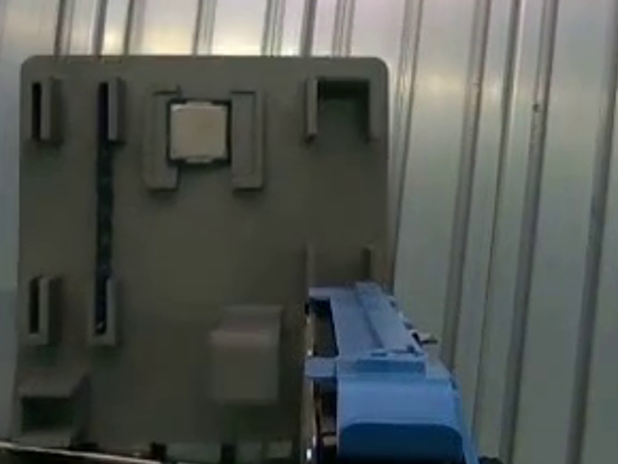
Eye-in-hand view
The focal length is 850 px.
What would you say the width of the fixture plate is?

8 inches

